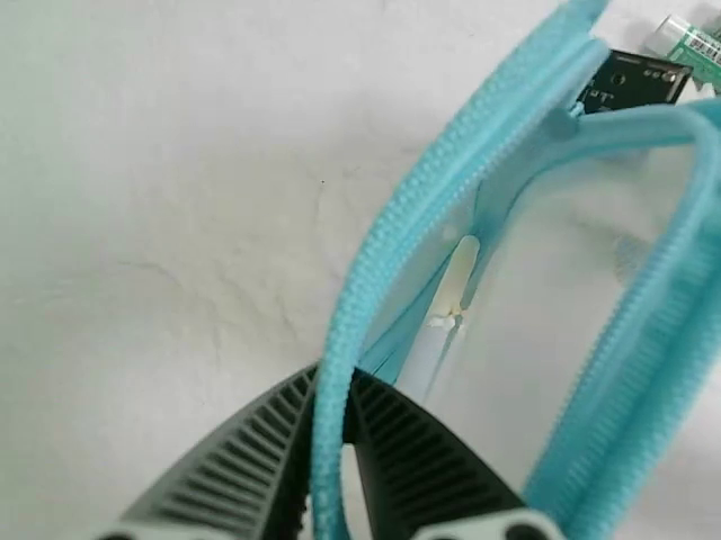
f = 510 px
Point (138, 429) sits 11.5 inches from the camera.
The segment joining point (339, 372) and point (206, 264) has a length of 8.0 inches.
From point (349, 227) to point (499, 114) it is 7.3 inches.
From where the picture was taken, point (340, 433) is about 4.5 inches away.
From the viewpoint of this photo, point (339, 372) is 4.5 inches away.
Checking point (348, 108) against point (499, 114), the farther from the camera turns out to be point (348, 108).
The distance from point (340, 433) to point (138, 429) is 8.7 inches.
